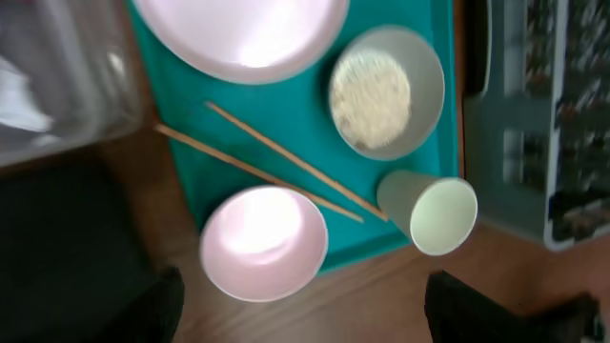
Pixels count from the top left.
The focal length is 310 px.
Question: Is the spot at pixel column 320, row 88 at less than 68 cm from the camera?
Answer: yes

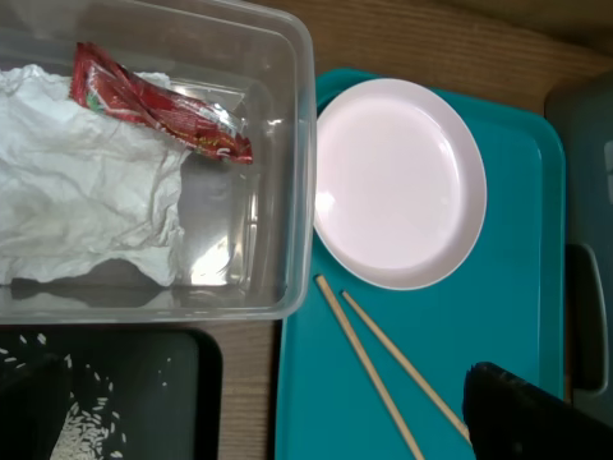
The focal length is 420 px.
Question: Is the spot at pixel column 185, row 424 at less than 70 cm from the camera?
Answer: yes

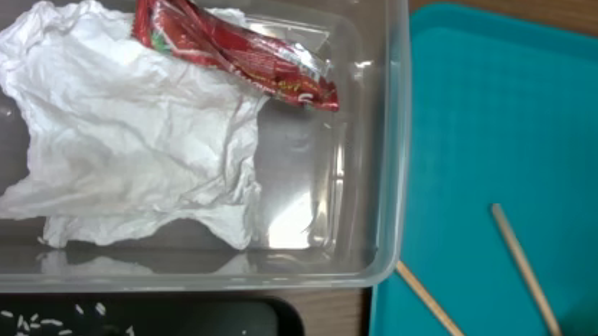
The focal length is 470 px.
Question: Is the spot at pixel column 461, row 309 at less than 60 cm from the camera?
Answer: yes

